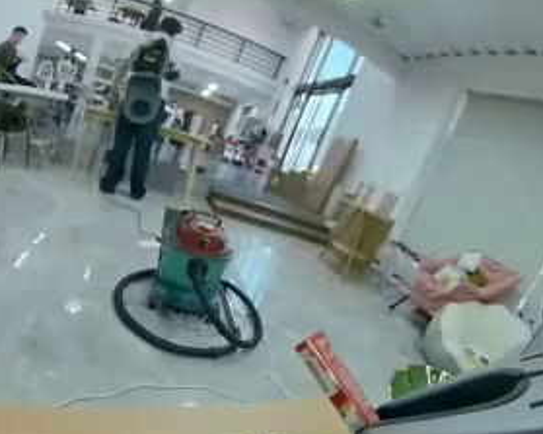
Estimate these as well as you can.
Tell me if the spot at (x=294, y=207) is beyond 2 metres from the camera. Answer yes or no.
Yes.
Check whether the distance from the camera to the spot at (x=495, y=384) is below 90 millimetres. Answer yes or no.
No.
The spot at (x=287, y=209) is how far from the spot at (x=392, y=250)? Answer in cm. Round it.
Approximately 157 centimetres.
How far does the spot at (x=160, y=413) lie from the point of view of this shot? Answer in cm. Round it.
Approximately 31 centimetres.
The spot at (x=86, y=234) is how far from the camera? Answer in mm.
Approximately 1709 millimetres.
